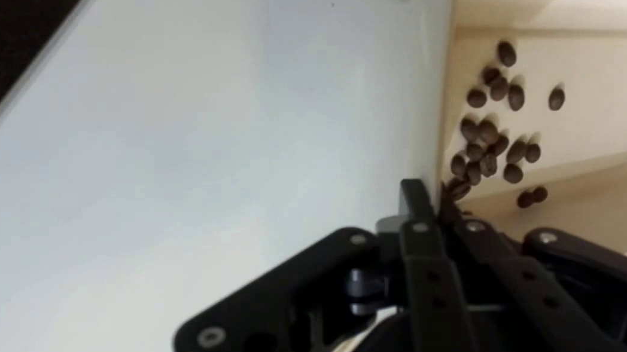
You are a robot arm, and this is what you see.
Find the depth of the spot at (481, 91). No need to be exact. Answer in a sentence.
Relative to the camera, the spot at (481, 91) sits at a depth of 20 centimetres.

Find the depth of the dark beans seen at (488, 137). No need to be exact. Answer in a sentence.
Relative to the camera, the dark beans seen at (488, 137) sit at a depth of 21 centimetres.

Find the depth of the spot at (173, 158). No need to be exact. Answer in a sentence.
Relative to the camera, the spot at (173, 158) sits at a depth of 16 centimetres.

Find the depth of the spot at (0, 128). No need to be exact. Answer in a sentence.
Relative to the camera, the spot at (0, 128) sits at a depth of 13 centimetres.

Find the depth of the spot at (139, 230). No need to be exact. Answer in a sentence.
Relative to the camera, the spot at (139, 230) sits at a depth of 16 centimetres.

